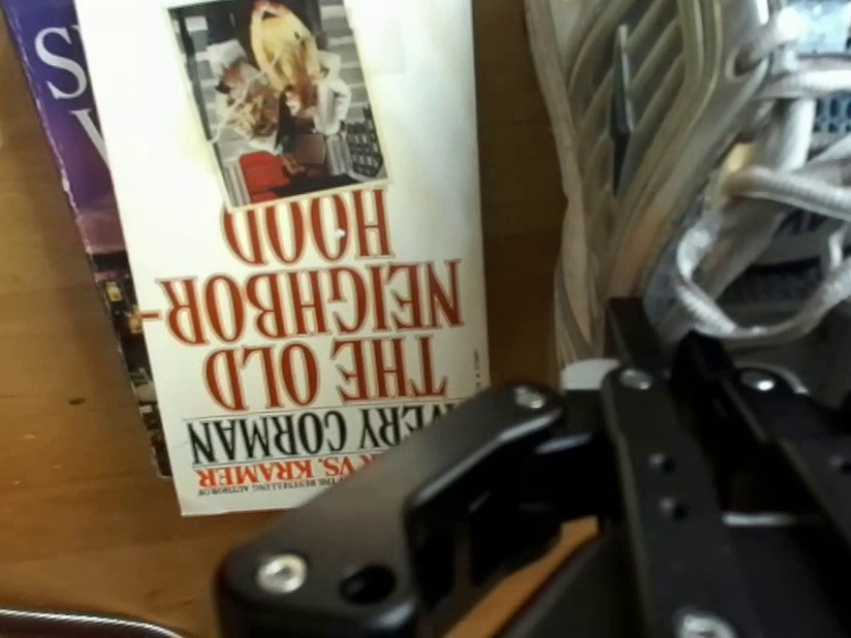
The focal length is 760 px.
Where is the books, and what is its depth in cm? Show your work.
Position in the image: (300, 236)
Opposite edges: (123, 231), (479, 212)
Size in pixels = √((479 − 123)² + (231 − 212)²) = 357 px
True size ≈ 10.4 cm
Depth = focal length × true size / size in pixels = 760 × 10.4 / 357 = 22.1 cm
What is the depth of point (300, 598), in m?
0.081
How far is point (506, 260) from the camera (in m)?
0.286
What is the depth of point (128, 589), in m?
0.317
